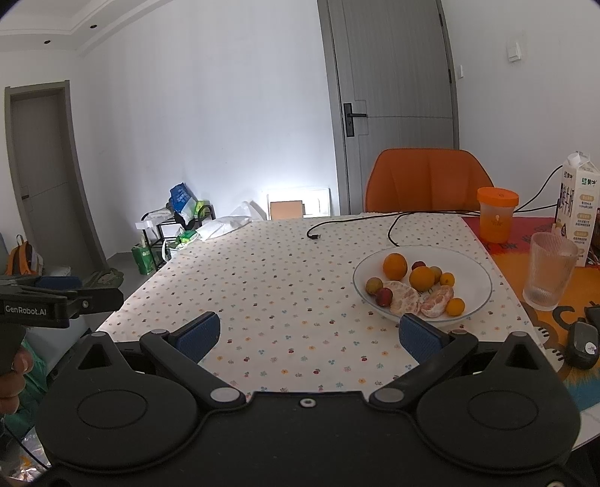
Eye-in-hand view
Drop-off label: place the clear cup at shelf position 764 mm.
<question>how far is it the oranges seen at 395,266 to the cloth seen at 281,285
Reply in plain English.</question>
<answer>That's roughly 19.1 centimeters.</answer>
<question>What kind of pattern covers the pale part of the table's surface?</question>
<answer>Small, scattered colourful marks</answer>
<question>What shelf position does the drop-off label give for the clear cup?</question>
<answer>764 mm</answer>
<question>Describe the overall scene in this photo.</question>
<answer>A black gripper with two jaws reaches toward a table in a room with white walls and grey doors. Various items sit on the table, including a dish of fruit, a clear cup and a black cable. An orange chair stands at the far side, and assorted items are piled up in the background on the left.</answer>
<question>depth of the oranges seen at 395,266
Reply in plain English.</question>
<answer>Approximately 41.8 centimeters.</answer>
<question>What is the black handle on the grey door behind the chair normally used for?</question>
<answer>It is used to open and close the door.</answer>
